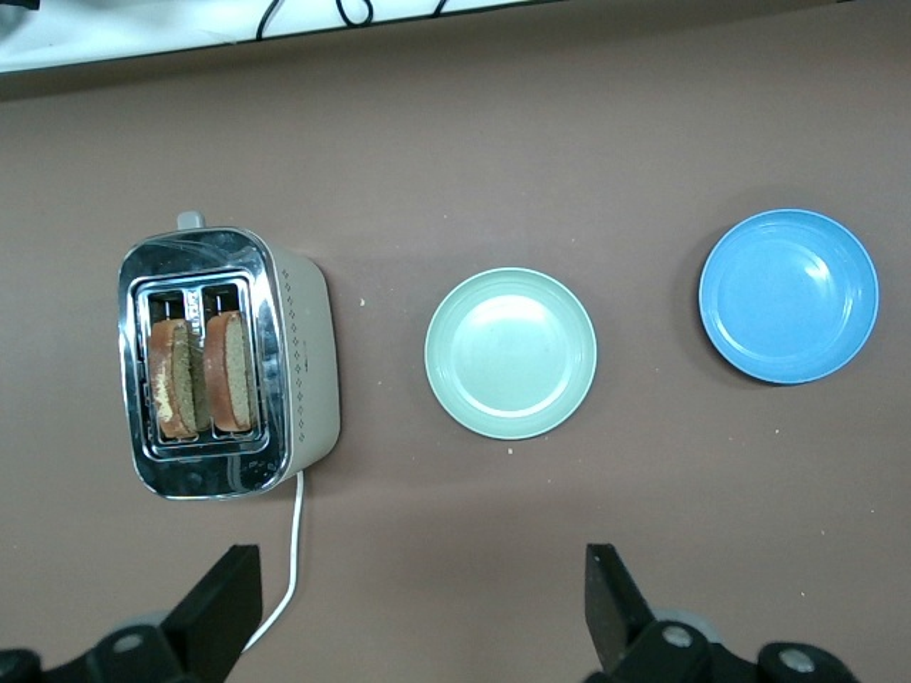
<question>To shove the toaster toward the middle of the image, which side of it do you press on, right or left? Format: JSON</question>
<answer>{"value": "left"}</answer>
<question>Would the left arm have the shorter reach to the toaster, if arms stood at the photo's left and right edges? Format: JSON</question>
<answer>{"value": "yes"}</answer>
